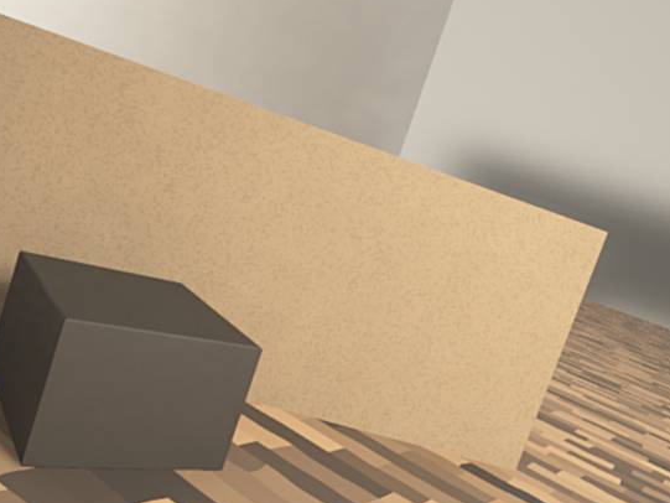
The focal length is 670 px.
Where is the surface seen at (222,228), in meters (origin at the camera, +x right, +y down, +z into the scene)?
(-0.066, -0.013, 0.389)

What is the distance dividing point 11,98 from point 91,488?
0.219 metres

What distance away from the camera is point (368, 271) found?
40.9cm

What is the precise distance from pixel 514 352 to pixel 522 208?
94 millimetres

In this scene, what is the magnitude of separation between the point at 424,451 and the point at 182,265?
193 mm

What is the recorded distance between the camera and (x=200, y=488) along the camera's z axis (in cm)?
28.2

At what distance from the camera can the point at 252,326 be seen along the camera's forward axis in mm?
401

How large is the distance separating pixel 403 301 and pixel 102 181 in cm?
19.3

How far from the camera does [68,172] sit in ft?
1.212

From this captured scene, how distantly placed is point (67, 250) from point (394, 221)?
0.192 m

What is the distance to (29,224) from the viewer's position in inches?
14.55

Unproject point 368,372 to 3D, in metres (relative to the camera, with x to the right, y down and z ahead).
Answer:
(0.021, 0.076, 0.419)

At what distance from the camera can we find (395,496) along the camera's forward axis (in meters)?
0.343

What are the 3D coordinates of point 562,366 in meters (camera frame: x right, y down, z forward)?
(0.348, 0.175, 1.019)

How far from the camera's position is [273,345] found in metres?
0.405

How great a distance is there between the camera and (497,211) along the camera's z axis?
1.374 feet

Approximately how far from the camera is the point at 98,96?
36.6cm
